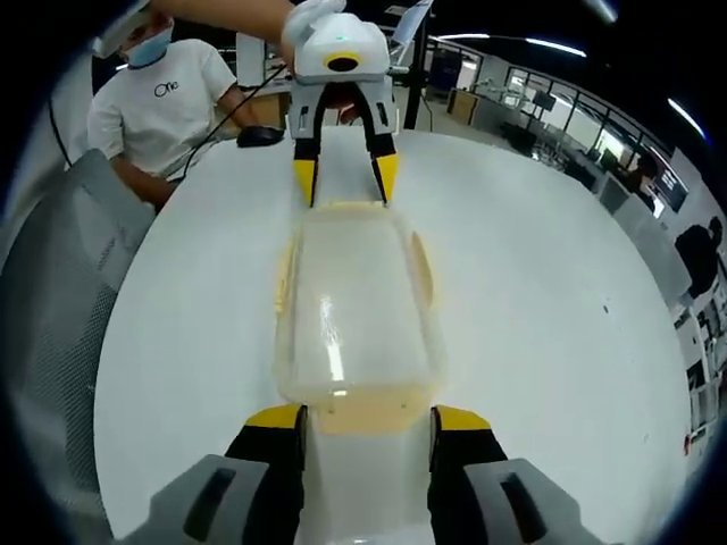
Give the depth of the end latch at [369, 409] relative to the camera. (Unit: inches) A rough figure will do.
5 inches
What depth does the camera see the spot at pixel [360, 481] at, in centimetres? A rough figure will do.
11 centimetres
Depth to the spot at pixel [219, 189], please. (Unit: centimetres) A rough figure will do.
26 centimetres
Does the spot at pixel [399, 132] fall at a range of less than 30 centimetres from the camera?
no
